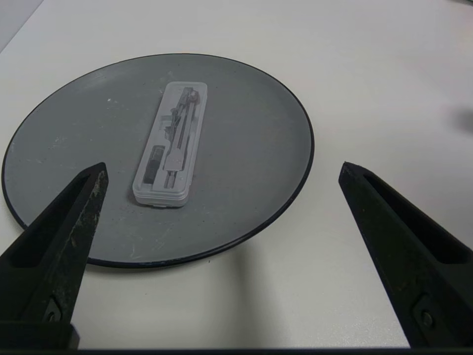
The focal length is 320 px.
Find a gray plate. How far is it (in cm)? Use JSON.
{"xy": [80, 128], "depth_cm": 26.5}
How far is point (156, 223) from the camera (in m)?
0.20
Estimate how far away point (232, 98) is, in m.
0.28
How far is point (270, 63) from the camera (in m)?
0.34
